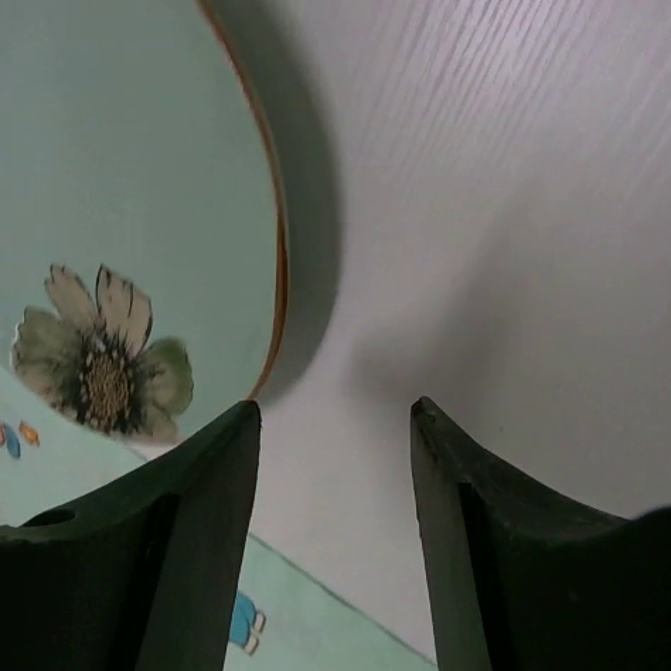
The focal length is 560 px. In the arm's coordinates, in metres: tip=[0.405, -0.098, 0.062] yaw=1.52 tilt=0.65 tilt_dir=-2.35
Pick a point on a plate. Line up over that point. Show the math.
Plate: at (91, 194)
Where the gripper would land: (386, 362)
Error right in the image ≈ -0.113 m
Error up in the image ≈ 0.043 m
Image right, in the arm's axes = (cos(yaw), sin(yaw)) = (cos(1.52), sin(1.52)) = (0.051, 0.999)
Image up, in the arm's axes = (-sin(yaw), cos(yaw)) = (-0.999, 0.051)
Move = error right × image right + error up × image up = -0.113 × (0.051, 0.999) + 0.043 × (-0.999, 0.051) = (-0.049, -0.111) m
New position = tip + move = (0.405, -0.098) + (-0.049, -0.111) = (0.356, -0.209) m
Distance to move = √((-0.049)² + (-0.111)²) = 0.121 m
Lined up already (within 0.02 m)? 0.121 ≥ 0.02, so no
